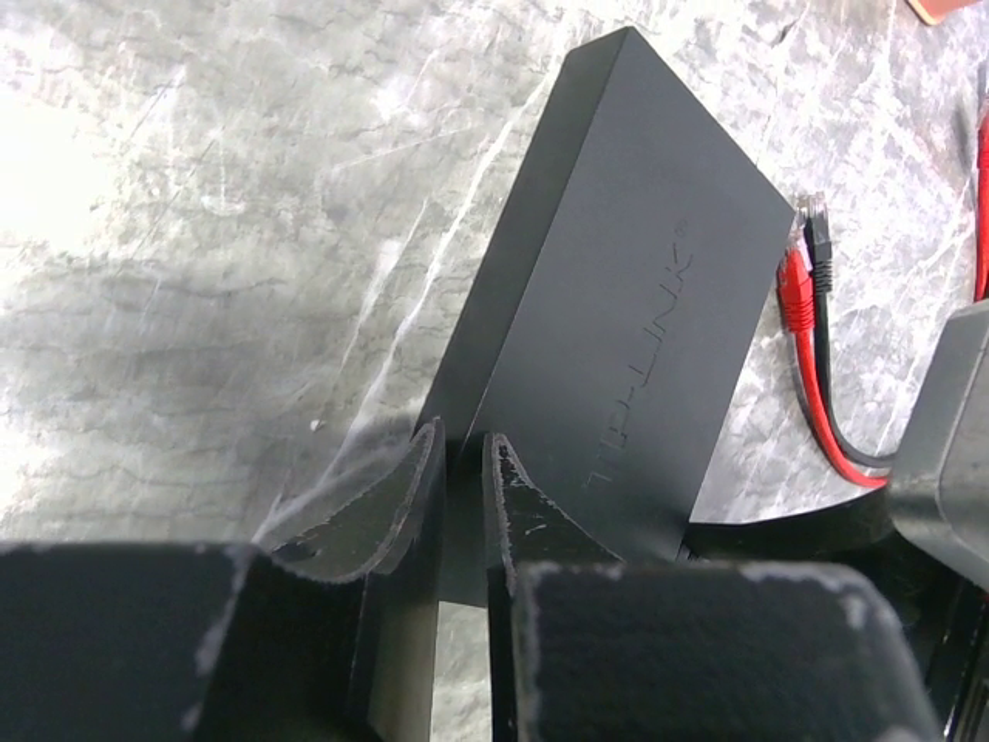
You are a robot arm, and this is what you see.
Is a left pan the correct fix for the loose red plug at (793,286) being off-centre? Answer: No
Which way would a fan aimed from the loose red plug at (793,286) at the switch at (634,296) push the air, right or left as seen by the camera? Answer: Left
First claim: the loose red plug at (793,286) is closer to the camera than the switch at (634,296). Second claim: the switch at (634,296) is closer to the camera than the loose red plug at (793,286). Which should be rejected, the first claim or the second claim? Answer: The first claim
From the wrist camera's view, which side of the switch at (634,296) faces away from the gripper: left or right? Answer: Right
Moving straight at a fixed speed, which of the switch at (634,296) or the loose red plug at (793,286) would take the camera more seconds to touch? Answer: The loose red plug
